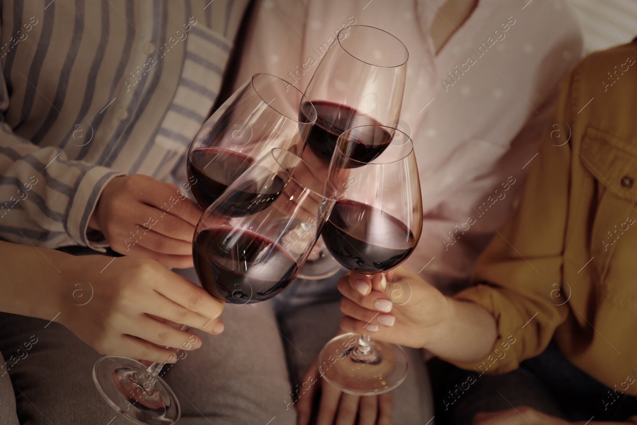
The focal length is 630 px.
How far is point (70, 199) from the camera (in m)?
0.556
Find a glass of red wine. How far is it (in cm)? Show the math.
Pixel: (370, 244)
Edges: (360, 393), (378, 127)
Apparent size = sqrt((378 - 360)^2 + (393 - 127)^2) = 267 px
Real size ≈ 20.2 cm
Distance from the camera = focal length * real size / apparent size = 630 * 20.2 / 267 = 47.7 cm
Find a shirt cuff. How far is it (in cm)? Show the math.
Pixel: (505, 331)
Edges: (486, 284), (501, 373)
Apparent size = sqrt((501 - 486)^2 + (373 - 284)^2) = 90 px
Real size ≈ 9.5 cm
Distance from the camera = focal length * real size / apparent size = 630 * 9.5 / 90 = 66.5 cm
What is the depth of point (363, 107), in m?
0.525
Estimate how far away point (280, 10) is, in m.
0.708
